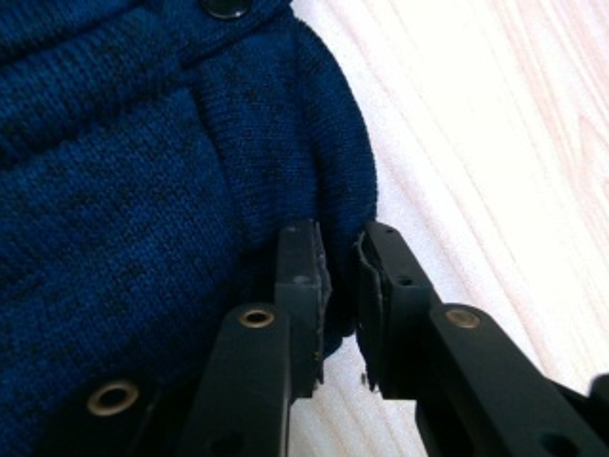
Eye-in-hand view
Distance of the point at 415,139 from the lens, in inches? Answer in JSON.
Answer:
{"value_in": 5.4}
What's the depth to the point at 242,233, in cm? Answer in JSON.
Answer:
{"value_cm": 9.0}
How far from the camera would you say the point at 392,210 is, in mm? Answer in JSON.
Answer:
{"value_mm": 133}
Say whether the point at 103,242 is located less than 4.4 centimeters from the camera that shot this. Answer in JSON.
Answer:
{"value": false}
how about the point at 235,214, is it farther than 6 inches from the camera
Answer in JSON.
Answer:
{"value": false}
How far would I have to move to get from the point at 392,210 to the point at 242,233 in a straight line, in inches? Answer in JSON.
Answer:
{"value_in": 2.4}
